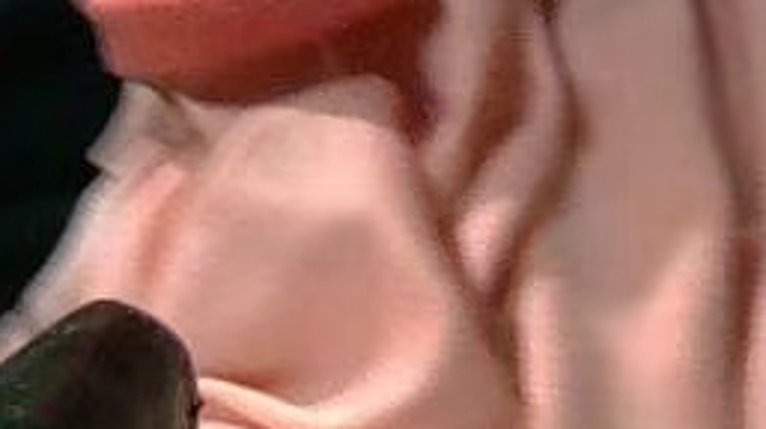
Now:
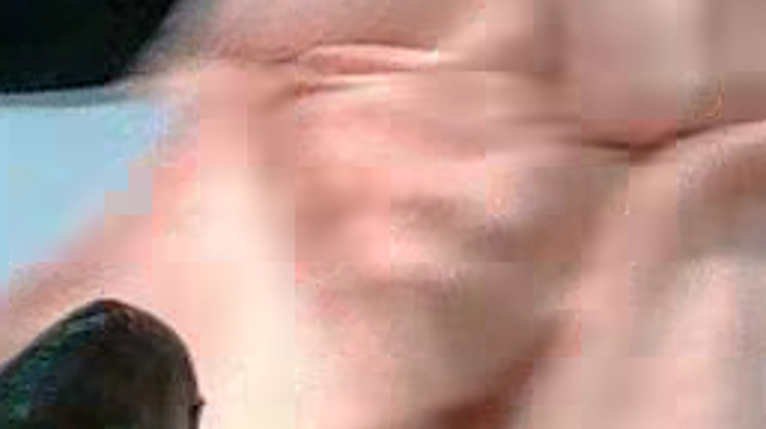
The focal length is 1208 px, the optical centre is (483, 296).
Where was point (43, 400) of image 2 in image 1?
on the gripper
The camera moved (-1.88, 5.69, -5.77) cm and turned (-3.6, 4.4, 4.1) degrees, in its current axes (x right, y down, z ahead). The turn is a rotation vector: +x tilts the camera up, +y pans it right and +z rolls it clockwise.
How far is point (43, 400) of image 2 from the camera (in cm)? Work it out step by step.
Match in image 1: it moves with the camera, so can't triangulate
Depth ≈ 7.7 cm
